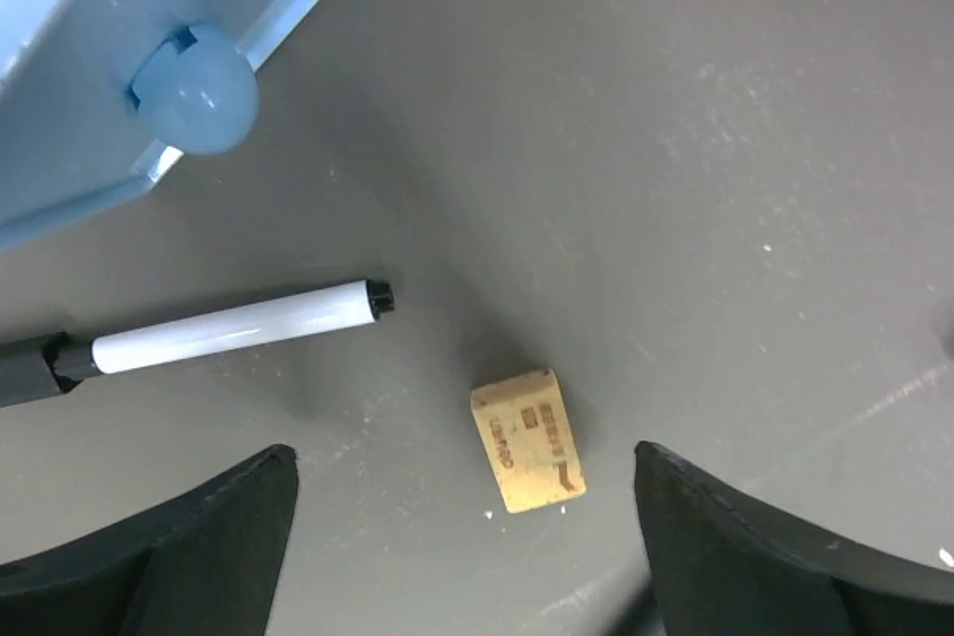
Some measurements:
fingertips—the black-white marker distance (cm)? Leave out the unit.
10.3
